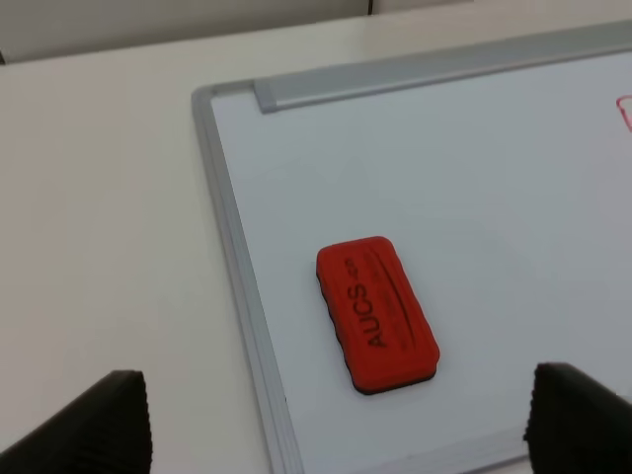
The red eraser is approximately 2.3 in in width.
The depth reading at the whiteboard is 19.8 in.
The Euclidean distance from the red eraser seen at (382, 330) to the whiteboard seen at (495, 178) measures 7.5 in.
